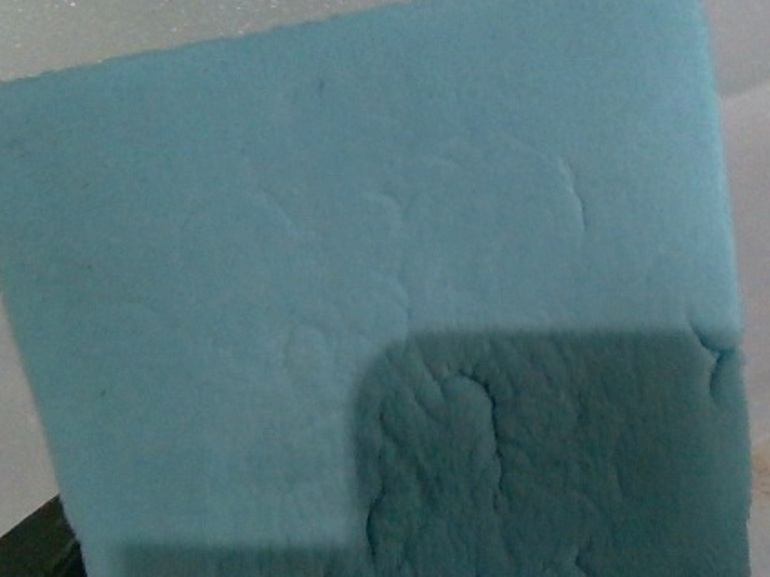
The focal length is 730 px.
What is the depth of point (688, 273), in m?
0.063
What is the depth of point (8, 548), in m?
0.074
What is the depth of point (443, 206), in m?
0.062
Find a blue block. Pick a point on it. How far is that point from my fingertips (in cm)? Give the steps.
Where the fingertips would meet: at (489, 442), depth ≈ 10.0 cm
Blue block: at (372, 293), depth ≈ 6.2 cm
Forward = object depth − fingertip depth = 6.2 − 10.0 = -3.8 cm
Right of the fingertips ≈ -1.3 cm
Down from the fingertips ≈ -2.1 cm
Straight-line distance = √(forward² + right² + down²) = √((-3.8)² + (-1.3)² + (-2.1)²) = 4.5 cm
